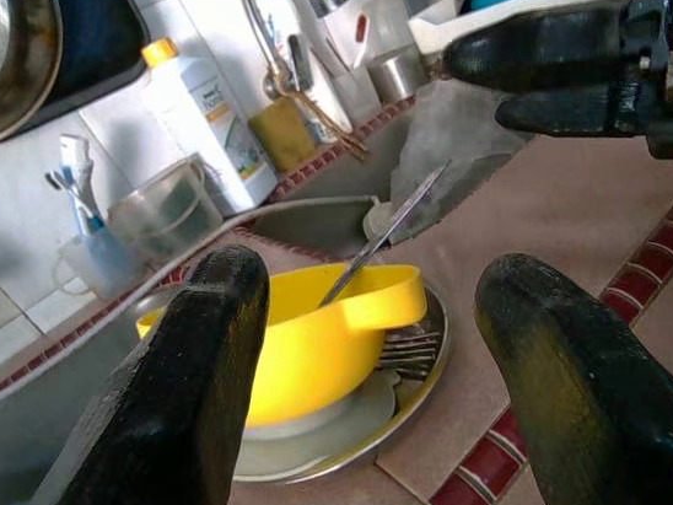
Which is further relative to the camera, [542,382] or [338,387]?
[338,387]

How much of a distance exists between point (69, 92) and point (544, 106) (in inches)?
21.99

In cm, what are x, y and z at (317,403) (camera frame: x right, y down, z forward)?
(-0.9, 6.7, 21.9)

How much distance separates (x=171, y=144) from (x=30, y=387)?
34.0cm

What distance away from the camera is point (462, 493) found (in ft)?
0.67

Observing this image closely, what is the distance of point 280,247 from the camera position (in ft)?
1.63

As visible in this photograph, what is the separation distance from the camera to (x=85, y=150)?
54.4 centimetres

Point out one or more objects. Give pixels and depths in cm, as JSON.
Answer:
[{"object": "fork", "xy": [404, 356], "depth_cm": 27.0}]

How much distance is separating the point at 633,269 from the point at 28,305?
63.9 centimetres

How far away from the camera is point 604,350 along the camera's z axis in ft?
0.22

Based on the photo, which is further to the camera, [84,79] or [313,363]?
[84,79]

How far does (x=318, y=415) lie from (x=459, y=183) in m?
0.47

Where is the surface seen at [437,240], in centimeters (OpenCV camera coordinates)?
(7.5, -0.9, 36.9)

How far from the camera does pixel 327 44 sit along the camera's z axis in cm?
71.2

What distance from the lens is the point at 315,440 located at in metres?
0.22

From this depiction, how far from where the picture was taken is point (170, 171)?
620 mm

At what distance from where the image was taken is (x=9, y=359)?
1.932ft

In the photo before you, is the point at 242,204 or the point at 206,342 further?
the point at 242,204
